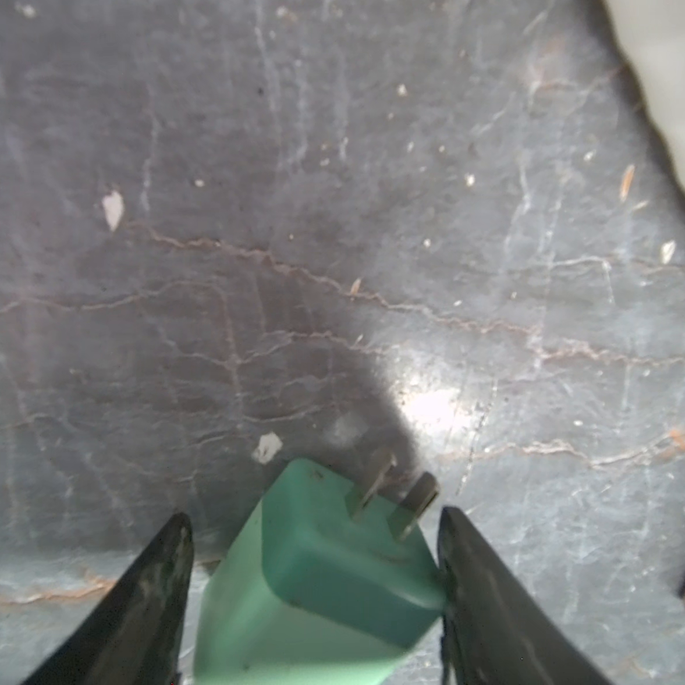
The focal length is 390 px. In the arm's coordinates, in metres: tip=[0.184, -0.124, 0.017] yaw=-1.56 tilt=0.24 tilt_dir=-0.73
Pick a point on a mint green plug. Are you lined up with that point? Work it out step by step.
Mint green plug: at (319, 585)
Where the gripper would land: (307, 549)
Error right in the picture ~ -0.001 m
Error up in the picture ~ 0.011 m (as if seen from straight overhead; perspective puts the point's pixel below the landing spot)
Picture right, in the arm's axes = (cos(yaw), sin(yaw)) = (cos(-1.56), sin(-1.56)) = (0.011, -1.000)
Picture up, in the arm's axes = (-sin(yaw), cos(yaw)) = (1.000, 0.011)
Move = error right * picture right + error up * picture up = -0.001 * (0.011, -1.000) + 0.011 * (1.000, 0.011) = (0.011, 0.001) m
New position = tip + move = (0.184, -0.124) + (0.011, 0.001) = (0.195, -0.123) m
Distance to move = sqrt(0.011**2 + 0.001**2) = 0.011 m
Lined up (within 0.02 m)? 0.011 < 0.02, so yes
